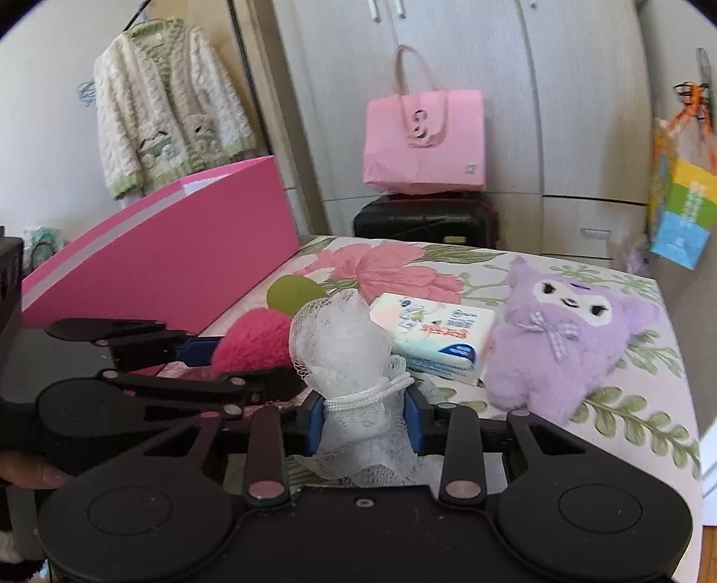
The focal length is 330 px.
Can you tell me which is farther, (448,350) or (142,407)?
(448,350)

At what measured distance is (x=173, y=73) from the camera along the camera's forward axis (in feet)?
2.487

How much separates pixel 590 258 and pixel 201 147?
4.307ft

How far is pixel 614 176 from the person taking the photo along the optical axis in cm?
66.4

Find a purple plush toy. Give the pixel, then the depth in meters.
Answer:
[569, 332], 0.138 meters

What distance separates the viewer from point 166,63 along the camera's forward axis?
2.373 ft

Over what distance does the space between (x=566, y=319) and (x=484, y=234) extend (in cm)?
64.1

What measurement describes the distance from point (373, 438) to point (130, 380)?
10.5cm

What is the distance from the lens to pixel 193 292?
252 mm

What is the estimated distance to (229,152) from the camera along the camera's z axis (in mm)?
1005

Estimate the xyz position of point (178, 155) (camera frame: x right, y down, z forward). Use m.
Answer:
(-0.596, -0.519, 0.861)

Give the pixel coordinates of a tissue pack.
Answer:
[437,334]

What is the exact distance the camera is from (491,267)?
0.845 feet

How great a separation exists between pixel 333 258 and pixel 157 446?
10.75 inches

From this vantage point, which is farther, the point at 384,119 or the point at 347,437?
the point at 384,119

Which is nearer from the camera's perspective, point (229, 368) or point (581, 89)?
point (229, 368)

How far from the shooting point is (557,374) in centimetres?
12.8

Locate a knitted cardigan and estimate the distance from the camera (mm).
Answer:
[166,117], 791 mm

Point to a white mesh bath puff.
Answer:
[345, 345]

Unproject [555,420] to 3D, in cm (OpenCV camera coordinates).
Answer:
(8.6, 4.6, 12.6)

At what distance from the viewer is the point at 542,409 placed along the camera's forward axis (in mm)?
129
